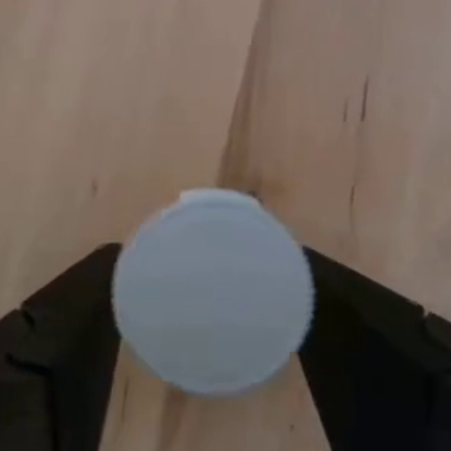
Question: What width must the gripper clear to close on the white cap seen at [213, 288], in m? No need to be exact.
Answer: approx. 0.03 meters

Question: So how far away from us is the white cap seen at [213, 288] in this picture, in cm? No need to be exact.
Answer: approx. 7 centimeters

